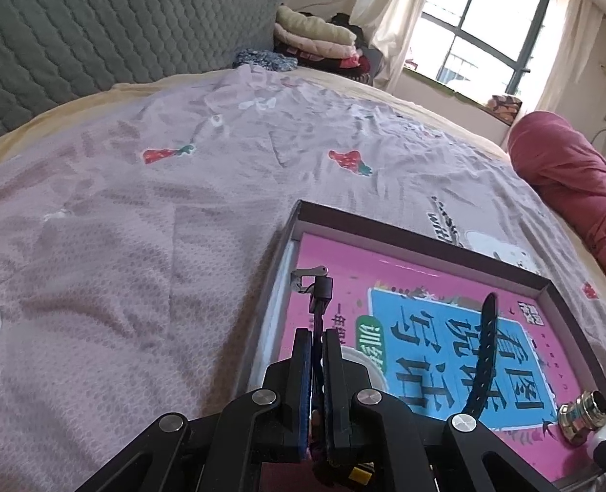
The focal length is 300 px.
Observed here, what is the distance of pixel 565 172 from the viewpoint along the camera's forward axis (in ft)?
2.226

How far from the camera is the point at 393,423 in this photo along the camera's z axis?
6.2cm

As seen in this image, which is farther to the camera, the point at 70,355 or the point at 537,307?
the point at 537,307

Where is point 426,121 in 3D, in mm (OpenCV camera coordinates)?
(498, -516, 1087)

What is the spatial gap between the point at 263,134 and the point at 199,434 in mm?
419

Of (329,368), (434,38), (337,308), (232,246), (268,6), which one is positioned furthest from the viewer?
(434,38)

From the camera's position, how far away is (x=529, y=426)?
0.138m

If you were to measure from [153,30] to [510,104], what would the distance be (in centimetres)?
302.4

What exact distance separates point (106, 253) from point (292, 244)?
14.0 cm

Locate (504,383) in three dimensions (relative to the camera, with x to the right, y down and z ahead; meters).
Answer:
(0.148, 0.100, 0.169)

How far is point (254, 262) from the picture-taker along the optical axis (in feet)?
0.697

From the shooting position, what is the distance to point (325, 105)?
650mm

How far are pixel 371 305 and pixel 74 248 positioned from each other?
0.701 feet

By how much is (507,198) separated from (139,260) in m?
0.628

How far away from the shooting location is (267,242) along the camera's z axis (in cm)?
23.3

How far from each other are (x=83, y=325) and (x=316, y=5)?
2.700m

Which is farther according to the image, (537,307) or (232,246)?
(537,307)

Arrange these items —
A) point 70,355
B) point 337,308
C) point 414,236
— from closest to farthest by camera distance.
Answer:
point 70,355
point 337,308
point 414,236

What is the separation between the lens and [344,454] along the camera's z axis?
0.062 m

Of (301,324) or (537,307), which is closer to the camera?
(301,324)

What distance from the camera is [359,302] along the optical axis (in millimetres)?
210

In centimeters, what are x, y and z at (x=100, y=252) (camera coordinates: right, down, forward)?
(-13.3, 0.3, 16.6)

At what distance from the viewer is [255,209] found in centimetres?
26.3
